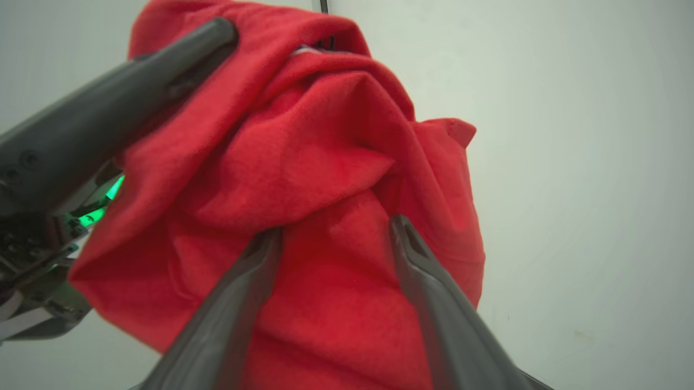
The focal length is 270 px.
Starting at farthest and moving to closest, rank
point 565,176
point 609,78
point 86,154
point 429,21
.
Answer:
point 429,21
point 565,176
point 609,78
point 86,154

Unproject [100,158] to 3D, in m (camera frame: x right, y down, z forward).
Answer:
(-0.079, -0.017, 0.082)

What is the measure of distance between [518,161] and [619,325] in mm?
310

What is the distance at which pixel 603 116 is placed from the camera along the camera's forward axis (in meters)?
0.367

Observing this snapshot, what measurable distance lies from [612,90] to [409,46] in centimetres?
38.2

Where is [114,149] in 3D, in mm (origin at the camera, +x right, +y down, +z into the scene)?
(-75, -20, 84)

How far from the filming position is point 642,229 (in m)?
0.364

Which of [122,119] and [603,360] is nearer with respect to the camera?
[122,119]

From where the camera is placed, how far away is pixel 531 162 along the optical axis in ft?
1.519

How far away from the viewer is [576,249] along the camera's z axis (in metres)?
0.441

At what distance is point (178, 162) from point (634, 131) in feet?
1.685

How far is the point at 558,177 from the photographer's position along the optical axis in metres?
0.437

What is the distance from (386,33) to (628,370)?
2.591 ft

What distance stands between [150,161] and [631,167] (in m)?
0.529

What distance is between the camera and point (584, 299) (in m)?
0.449

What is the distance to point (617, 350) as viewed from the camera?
0.424 m

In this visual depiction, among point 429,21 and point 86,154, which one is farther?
point 429,21

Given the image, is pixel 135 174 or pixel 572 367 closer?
pixel 135 174

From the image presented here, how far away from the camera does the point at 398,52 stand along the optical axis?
1.999ft

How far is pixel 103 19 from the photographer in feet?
1.543

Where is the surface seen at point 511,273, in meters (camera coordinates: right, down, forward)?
(0.331, 0.122, 0.549)

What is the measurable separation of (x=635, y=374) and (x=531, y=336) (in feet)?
0.535

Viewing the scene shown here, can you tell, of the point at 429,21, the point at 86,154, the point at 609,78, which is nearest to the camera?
the point at 86,154
